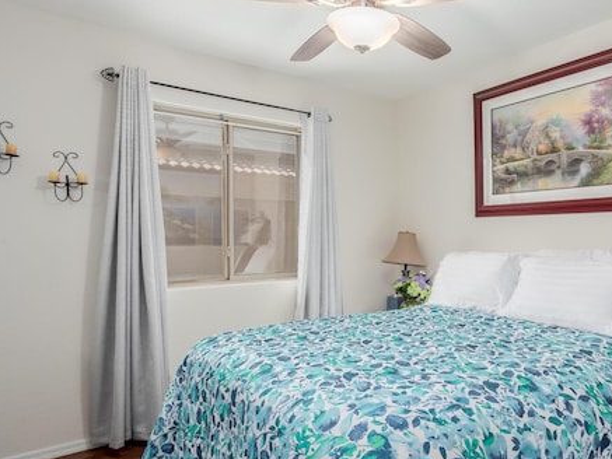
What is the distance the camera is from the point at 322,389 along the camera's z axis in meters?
1.34

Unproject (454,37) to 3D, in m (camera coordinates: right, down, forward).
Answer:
(0.93, -1.20, 2.67)

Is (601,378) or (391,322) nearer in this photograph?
(601,378)

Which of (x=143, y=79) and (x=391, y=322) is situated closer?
(x=391, y=322)

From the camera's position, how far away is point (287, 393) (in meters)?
1.37

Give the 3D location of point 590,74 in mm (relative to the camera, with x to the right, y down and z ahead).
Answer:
(1666, -906, 2428)

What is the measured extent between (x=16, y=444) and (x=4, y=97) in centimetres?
184

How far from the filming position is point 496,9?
7.59 feet

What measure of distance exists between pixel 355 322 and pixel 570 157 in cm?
166

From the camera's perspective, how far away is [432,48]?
2126mm

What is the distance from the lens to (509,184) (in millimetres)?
2918

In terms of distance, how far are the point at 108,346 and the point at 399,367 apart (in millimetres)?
1899

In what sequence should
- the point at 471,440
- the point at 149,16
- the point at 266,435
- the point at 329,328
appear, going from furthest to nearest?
the point at 149,16, the point at 329,328, the point at 266,435, the point at 471,440

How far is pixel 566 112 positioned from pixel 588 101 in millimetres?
143

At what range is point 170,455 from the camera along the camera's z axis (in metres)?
2.03

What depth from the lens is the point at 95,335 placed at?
2.66 metres

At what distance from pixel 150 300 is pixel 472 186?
2335 millimetres

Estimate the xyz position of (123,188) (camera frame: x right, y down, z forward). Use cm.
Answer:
(-103, -24, 268)

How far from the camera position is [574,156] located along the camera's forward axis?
2.53m

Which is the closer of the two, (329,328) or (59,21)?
(329,328)

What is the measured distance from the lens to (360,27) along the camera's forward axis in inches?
69.5

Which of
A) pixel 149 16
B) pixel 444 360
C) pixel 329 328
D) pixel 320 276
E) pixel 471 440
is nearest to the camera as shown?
pixel 471 440

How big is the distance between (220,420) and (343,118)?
269cm
